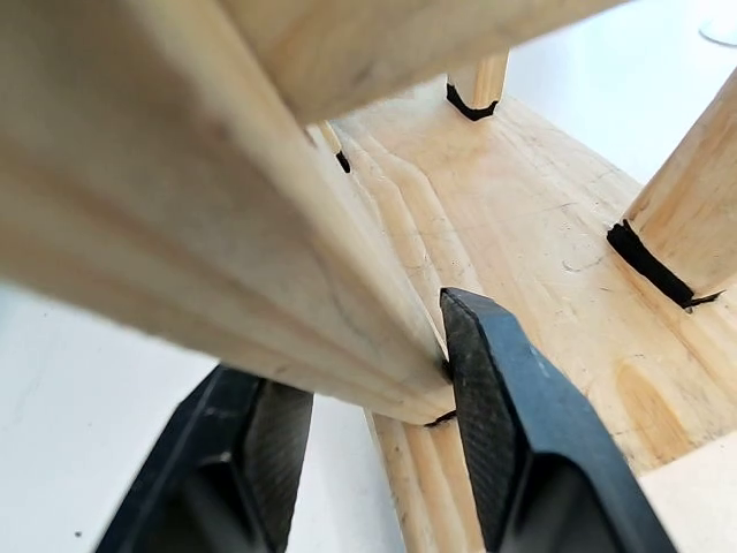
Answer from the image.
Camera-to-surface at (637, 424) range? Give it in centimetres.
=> 10.4 centimeters
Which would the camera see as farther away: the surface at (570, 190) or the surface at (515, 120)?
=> the surface at (515, 120)
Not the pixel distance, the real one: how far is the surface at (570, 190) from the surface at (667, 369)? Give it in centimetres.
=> 9.2 centimeters
